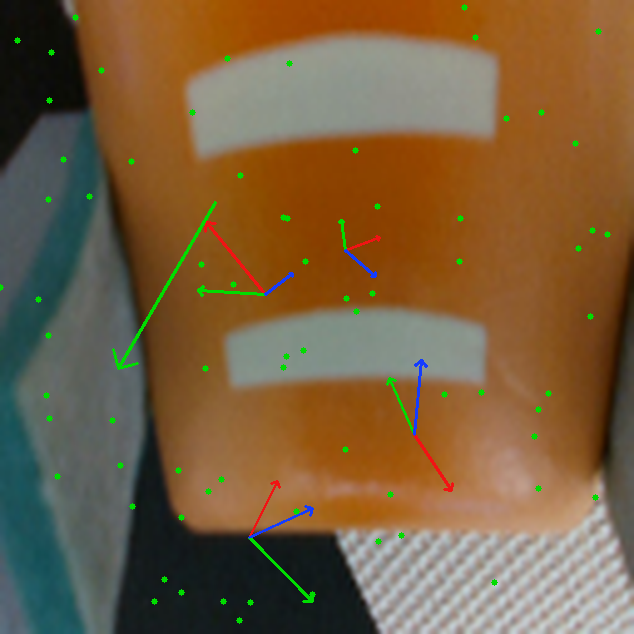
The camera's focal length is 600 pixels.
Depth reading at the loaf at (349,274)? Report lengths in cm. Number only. 5.8
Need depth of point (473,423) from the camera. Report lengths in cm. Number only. 6.3
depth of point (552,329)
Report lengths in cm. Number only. 6.1
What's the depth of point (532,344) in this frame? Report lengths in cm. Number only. 6.1
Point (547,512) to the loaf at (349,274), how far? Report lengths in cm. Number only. 3.1
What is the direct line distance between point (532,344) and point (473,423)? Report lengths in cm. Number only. 0.9
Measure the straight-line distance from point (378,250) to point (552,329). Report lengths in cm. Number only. 1.9
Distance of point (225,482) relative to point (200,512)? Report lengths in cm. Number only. 0.5
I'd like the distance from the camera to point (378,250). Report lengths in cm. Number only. 5.7
